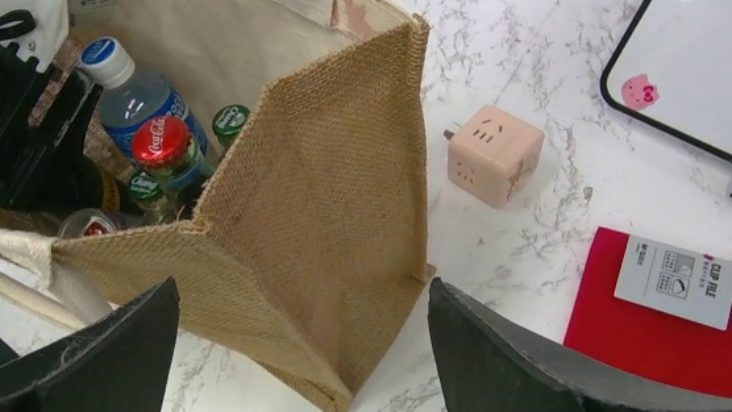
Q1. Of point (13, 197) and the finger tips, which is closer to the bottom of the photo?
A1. the finger tips

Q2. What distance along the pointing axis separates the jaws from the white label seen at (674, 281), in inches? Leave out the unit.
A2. 4.9

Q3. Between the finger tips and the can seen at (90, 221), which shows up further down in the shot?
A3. the finger tips

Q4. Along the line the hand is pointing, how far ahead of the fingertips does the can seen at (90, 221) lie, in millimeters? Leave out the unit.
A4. 139

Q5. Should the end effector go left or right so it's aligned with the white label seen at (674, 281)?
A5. right

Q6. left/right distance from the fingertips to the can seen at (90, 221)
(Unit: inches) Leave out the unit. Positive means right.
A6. -5.5

